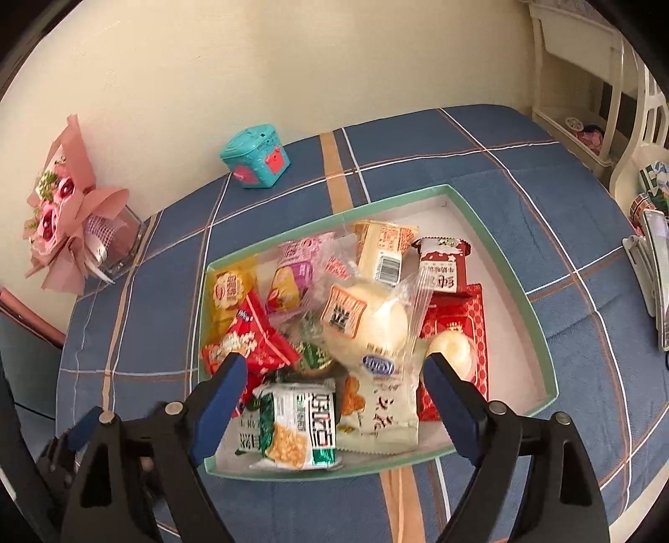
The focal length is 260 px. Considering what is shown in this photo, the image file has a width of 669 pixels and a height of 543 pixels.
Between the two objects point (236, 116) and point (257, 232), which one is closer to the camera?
point (257, 232)

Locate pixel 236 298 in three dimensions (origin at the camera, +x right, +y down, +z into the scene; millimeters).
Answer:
(-87, 11, 221)

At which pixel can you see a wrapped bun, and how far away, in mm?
(376, 322), 142 mm

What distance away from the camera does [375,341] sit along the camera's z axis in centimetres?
14.2

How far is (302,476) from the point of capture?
0.15m

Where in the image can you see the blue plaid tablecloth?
[544,176]

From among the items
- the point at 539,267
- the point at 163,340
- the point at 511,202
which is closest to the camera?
the point at 539,267

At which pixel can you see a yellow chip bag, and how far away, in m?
(229,293), 0.223 m

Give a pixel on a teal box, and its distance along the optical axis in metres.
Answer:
(257,157), 0.332 metres

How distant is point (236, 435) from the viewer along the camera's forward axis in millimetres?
201

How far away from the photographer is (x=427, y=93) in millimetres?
360

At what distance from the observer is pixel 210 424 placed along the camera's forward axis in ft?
0.23

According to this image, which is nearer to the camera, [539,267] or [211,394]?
[211,394]

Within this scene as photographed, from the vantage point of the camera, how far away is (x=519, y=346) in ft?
0.56

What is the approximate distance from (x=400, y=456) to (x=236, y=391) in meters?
0.14

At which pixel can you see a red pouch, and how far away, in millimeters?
(458, 318), 190 millimeters

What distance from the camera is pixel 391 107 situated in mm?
389

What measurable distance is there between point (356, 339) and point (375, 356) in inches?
0.60

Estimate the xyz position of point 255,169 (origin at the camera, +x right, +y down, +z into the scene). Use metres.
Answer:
(-0.118, -0.177, 0.346)

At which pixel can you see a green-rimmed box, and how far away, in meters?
[506, 267], 0.183 meters

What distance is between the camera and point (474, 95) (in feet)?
1.16

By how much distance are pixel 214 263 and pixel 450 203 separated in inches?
10.96

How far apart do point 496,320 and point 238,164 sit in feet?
1.27
